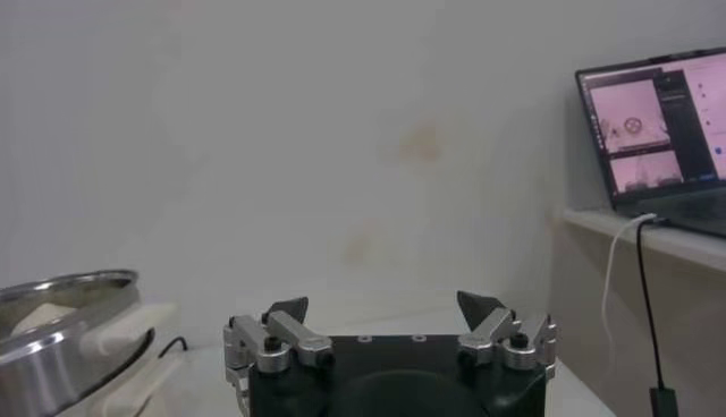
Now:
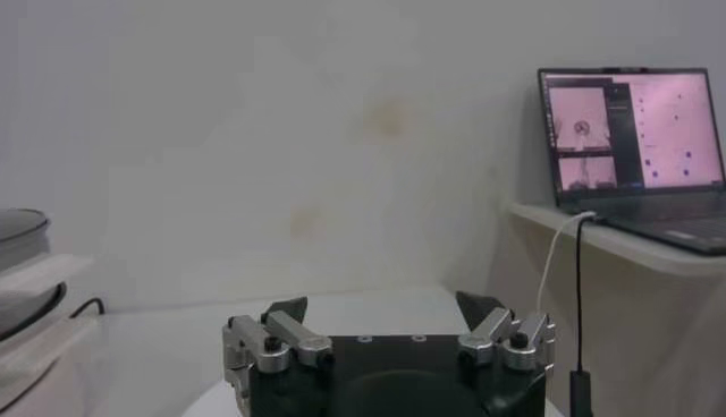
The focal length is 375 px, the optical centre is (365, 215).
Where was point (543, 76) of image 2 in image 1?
[582, 78]
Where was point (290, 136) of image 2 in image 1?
[335, 172]
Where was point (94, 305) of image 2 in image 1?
[178, 343]
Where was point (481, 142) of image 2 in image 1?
[524, 153]
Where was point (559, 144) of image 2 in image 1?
[609, 145]
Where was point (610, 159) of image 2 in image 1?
[671, 153]
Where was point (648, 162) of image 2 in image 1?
[718, 151]
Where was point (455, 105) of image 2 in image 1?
[492, 121]
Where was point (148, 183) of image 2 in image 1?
[214, 229]
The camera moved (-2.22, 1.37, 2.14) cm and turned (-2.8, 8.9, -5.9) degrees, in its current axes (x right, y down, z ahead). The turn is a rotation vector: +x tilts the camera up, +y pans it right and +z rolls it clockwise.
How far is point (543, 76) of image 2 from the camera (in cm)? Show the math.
Same point in image 1: (582, 78)
Lens distortion: small
With the camera's turn undone = (582, 78) rotated by (2.8, -8.9, 5.9) degrees = (526, 87)
Parallax in x = 526 − 543 = -17 px
Pixels from centre = 526 − 365 = 161 px
Depth = (focal length × move right − pixels from centre × move ahead) / parallax = (375 × (-2.22) − 161 × 2.14) / (-17) = (-832.5 − 344.54) / (-17) = -1177.04 / (-17) = 69.2 cm
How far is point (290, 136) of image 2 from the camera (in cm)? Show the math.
Same point in image 1: (335, 172)
Lens distortion: small
With the camera's turn undone = (335, 172) rotated by (2.8, -8.9, 5.9) degrees = (281, 146)
Parallax in y = 146 − 136 = 10 px
Pixels from centre = 146 − 215 = -69 px
Depth = (focal length × move down − pixels from centre × move ahead) / parallax = (375 × 1.37 − (-69) × 2.14) / 10 = (513.75 − (-147.66)) / 10 = 661.41 / 10 = 66.1 cm
